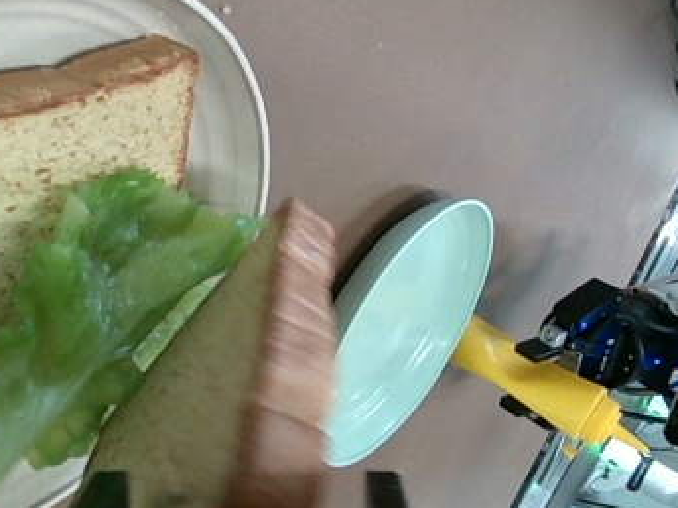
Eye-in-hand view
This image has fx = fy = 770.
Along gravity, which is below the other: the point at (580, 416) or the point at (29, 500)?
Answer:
the point at (29, 500)
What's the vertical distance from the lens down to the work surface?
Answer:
19.3 centimeters
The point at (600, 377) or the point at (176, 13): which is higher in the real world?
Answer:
the point at (600, 377)
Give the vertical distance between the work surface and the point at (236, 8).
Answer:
0.0 centimeters
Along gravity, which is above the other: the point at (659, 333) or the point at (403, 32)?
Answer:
the point at (659, 333)
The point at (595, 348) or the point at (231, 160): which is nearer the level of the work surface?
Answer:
the point at (231, 160)
